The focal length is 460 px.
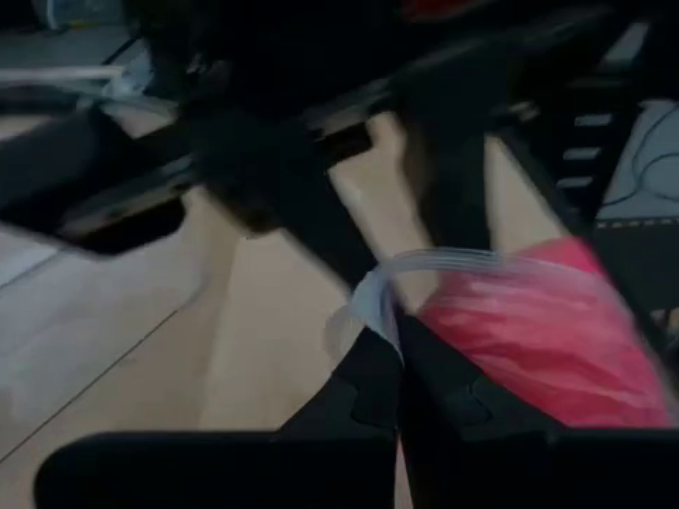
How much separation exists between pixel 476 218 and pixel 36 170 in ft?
0.35

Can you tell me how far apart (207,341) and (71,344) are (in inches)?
3.13

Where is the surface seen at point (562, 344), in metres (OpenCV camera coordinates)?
(0.050, 0.020, 0.100)

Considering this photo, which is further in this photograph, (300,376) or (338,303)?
(338,303)

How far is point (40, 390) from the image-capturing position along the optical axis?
0.799ft

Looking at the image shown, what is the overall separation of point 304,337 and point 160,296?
0.336ft

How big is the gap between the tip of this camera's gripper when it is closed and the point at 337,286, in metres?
0.20

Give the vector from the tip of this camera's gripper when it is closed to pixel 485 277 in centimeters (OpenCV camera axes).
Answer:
(2.2, -1.4, 0.1)

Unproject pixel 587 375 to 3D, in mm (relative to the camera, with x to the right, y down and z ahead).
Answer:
(55, 27, 99)

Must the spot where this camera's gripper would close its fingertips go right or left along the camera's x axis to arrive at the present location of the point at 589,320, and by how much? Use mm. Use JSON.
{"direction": "right", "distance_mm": 44}

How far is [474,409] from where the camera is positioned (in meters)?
0.06

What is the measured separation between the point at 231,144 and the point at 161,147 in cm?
2.8

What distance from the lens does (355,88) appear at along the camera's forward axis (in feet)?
0.41

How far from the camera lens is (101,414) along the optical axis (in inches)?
9.09

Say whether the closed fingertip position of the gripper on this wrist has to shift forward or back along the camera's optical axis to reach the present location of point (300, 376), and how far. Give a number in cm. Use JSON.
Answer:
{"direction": "forward", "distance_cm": 13.7}

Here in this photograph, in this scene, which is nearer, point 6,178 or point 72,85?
point 6,178

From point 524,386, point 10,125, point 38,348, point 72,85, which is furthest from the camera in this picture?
point 72,85

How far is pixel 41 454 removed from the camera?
216 millimetres

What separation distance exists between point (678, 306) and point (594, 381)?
153.4 cm

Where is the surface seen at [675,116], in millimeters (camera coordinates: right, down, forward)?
(1822, -749, 2419)

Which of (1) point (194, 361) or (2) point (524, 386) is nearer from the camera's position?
(2) point (524, 386)

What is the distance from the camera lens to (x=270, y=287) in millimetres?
304

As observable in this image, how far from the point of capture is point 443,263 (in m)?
0.11

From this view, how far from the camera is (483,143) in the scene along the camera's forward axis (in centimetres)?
11.8

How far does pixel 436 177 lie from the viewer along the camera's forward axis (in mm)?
120

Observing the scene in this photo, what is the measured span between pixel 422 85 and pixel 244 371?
187 millimetres

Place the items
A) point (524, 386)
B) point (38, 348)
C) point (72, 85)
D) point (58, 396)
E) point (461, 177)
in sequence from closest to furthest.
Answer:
point (524, 386), point (461, 177), point (58, 396), point (38, 348), point (72, 85)
